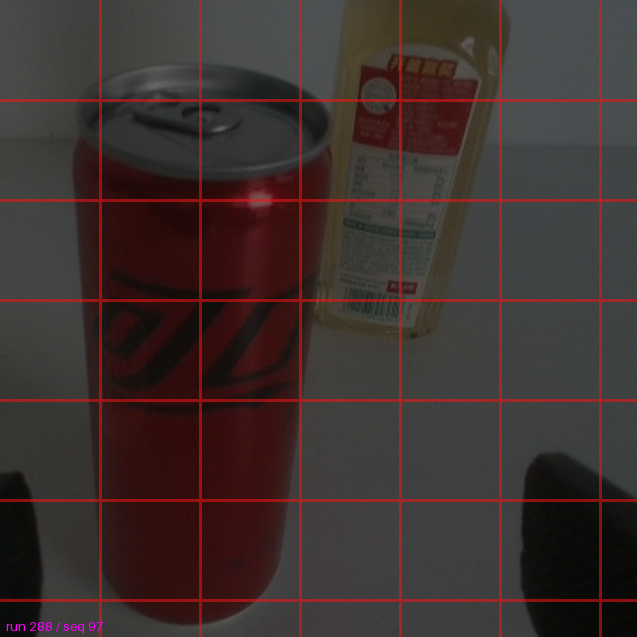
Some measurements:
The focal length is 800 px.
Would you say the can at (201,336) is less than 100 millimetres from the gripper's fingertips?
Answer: yes
